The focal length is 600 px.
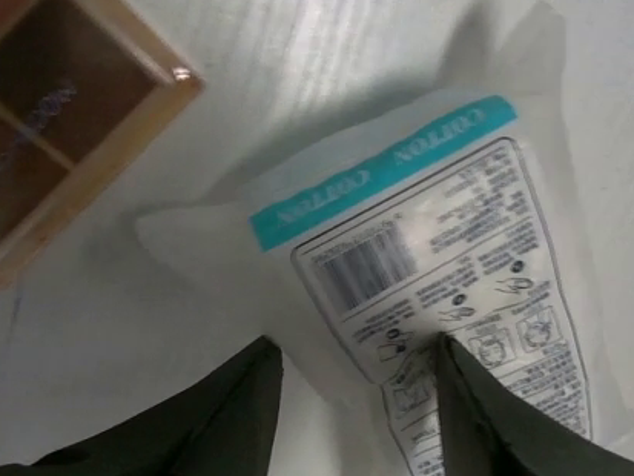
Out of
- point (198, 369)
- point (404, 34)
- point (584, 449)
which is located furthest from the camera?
point (198, 369)

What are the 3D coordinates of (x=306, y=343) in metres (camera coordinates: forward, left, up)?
(0.141, 0.002, -0.025)

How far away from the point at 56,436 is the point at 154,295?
50mm

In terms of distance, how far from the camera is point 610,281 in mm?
198

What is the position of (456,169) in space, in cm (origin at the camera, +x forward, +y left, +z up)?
(12.6, -2.9, 1.4)

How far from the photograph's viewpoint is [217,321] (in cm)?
16.8

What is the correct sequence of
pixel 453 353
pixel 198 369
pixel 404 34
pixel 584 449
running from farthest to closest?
pixel 198 369 > pixel 404 34 > pixel 453 353 > pixel 584 449

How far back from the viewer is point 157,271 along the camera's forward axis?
159 mm

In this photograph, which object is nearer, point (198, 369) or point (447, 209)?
point (447, 209)

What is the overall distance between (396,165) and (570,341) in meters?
0.07

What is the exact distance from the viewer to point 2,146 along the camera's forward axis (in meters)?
0.14

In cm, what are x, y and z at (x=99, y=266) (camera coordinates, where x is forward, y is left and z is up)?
(15.5, 5.4, -0.7)

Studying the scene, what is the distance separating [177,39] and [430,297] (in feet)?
0.26

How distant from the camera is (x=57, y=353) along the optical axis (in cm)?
16.1

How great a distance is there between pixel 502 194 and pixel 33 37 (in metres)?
0.10

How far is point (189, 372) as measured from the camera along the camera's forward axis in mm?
172

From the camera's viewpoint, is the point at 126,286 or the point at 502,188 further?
the point at 126,286

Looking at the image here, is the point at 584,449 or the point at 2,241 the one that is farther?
the point at 2,241

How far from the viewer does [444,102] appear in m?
0.13

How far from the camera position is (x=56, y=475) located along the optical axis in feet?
0.21

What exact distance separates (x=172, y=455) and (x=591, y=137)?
0.497 ft

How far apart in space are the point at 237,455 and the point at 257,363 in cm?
2.2

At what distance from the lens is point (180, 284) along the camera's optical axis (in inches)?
6.36
